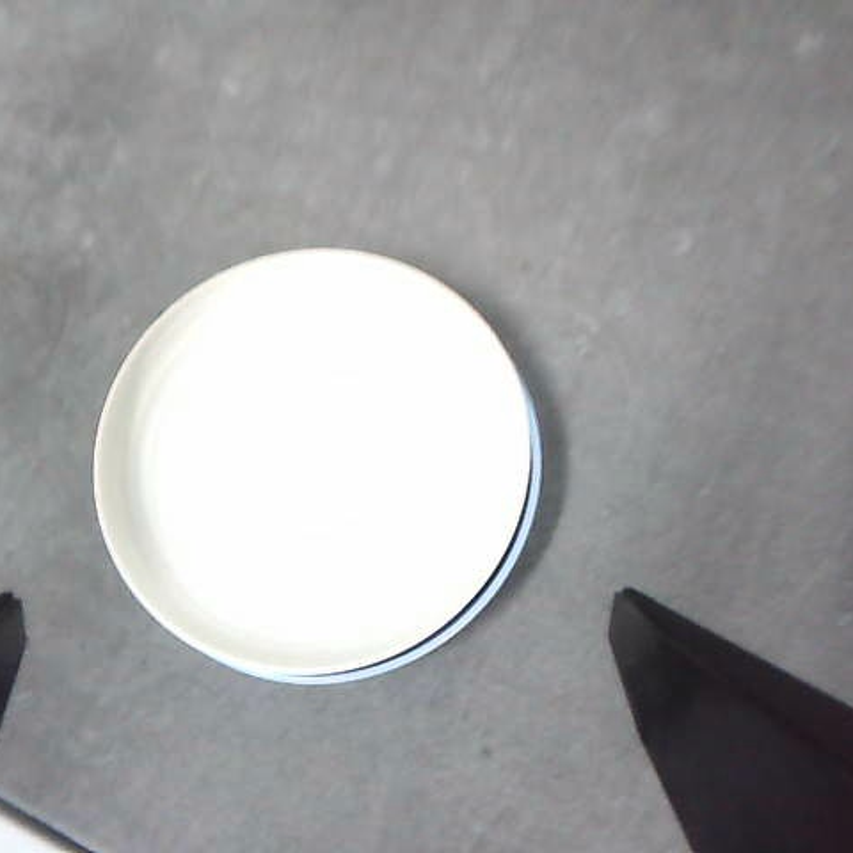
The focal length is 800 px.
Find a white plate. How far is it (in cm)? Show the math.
Position in the image: (311, 461)
Endpoints: (215, 658), (410, 267)
Apparent size = sqrt((410 - 215)^2 + (658 - 267)^2) = 437 px
True size ≈ 20.4 cm
Distance from the camera = focal length * true size / apparent size = 800 * 20.4 / 437 = 37.3 cm
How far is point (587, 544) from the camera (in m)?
0.354
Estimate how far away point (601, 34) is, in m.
0.453
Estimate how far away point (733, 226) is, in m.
0.390
